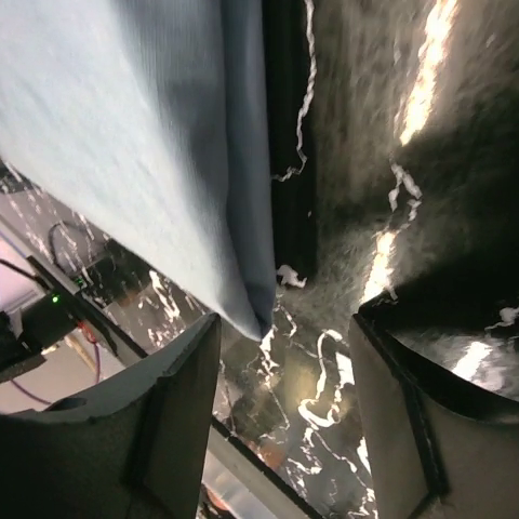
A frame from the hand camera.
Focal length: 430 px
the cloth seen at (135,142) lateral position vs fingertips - Left by 0.042 m.
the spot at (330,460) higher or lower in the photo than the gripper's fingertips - Lower.
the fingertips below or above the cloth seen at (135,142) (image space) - Below.
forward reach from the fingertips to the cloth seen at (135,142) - 0.023 m.
